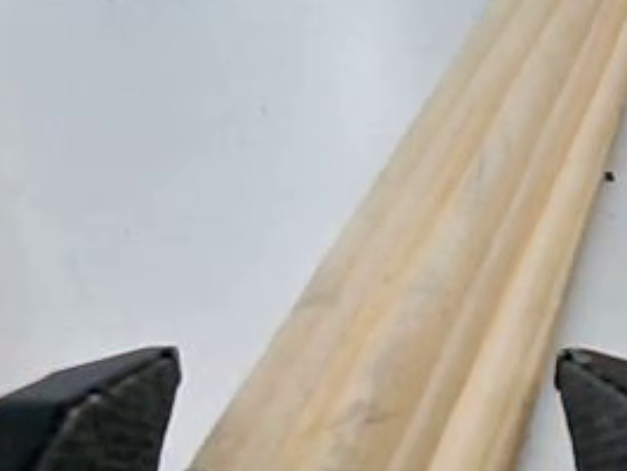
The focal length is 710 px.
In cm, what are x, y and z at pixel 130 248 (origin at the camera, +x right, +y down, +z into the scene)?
(-3.8, 0.3, 15.1)

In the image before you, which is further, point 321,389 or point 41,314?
point 41,314

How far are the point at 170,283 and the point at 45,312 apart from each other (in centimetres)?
2.4

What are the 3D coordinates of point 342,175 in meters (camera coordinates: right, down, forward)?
(0.007, -0.014, 0.166)

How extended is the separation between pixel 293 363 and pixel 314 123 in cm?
9.2

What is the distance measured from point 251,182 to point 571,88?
0.240 feet

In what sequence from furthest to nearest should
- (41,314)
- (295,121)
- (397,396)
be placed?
(295,121), (41,314), (397,396)

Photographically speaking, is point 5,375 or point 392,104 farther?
point 392,104

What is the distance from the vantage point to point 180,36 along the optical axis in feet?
0.726

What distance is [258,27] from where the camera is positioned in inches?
8.75

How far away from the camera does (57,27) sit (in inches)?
9.02

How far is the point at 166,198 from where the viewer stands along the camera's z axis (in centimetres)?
16.3

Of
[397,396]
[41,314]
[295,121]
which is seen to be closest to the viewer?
[397,396]

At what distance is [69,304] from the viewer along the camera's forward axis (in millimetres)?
140

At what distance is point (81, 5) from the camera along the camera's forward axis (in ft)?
0.783

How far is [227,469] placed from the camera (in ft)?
0.296

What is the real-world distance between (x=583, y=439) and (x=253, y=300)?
0.071 m

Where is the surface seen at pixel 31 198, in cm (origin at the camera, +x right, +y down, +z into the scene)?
(-6.3, -0.8, 16.6)

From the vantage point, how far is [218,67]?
20.7 cm

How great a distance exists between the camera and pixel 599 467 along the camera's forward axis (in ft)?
0.261

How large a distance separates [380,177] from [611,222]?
0.051 m

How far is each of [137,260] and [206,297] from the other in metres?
0.019
